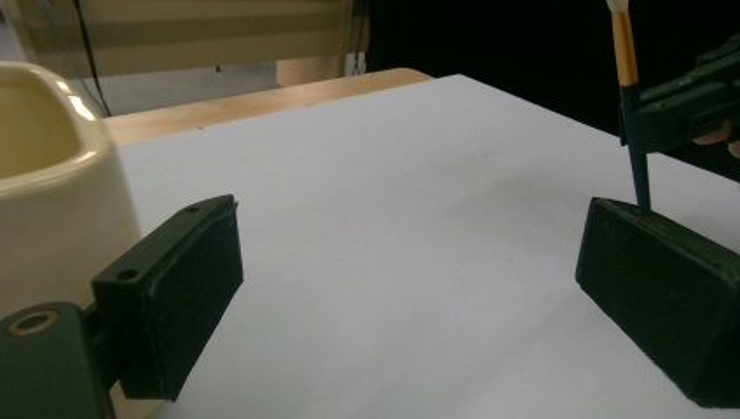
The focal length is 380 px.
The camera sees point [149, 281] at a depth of 6.3 cm.
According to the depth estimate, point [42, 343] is 5.2 cm from the camera.
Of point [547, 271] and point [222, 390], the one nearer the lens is point [222, 390].
